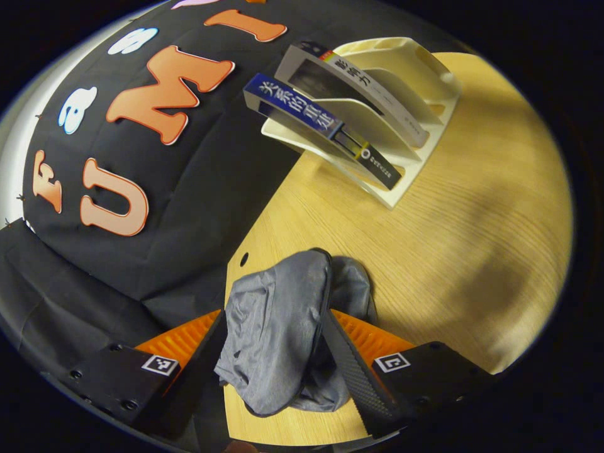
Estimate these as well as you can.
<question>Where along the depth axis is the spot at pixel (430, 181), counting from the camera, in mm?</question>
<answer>222 mm</answer>
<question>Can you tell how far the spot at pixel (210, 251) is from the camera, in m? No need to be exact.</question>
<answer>0.71 m</answer>
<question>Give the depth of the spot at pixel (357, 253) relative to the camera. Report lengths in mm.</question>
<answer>268 mm</answer>
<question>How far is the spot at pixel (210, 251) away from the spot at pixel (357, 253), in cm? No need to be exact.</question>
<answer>61 cm</answer>
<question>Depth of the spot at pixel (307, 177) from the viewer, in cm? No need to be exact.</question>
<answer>54 cm</answer>
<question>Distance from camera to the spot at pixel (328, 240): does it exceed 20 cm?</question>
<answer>yes</answer>
